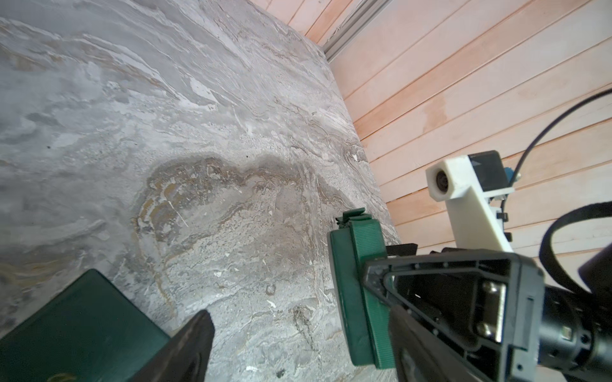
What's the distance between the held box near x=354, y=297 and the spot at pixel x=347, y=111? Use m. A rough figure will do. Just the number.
0.51
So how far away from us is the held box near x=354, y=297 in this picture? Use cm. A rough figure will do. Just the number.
14
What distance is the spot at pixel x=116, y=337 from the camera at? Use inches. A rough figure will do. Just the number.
5
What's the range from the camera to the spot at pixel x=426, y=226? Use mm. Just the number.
555
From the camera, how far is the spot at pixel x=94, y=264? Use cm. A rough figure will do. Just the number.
15
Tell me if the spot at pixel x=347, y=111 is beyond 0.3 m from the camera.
Yes
